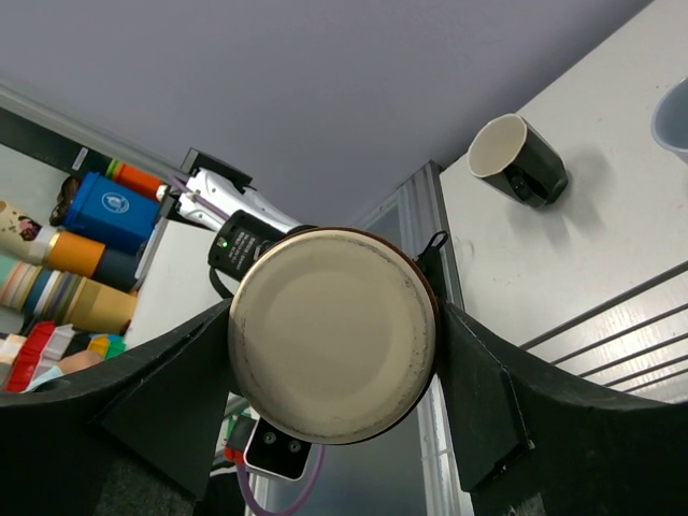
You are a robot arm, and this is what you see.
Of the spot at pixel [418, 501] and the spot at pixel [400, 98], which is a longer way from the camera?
the spot at pixel [400, 98]
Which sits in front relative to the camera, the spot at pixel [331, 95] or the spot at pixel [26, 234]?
the spot at pixel [331, 95]
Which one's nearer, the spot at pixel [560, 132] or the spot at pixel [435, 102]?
the spot at pixel [560, 132]
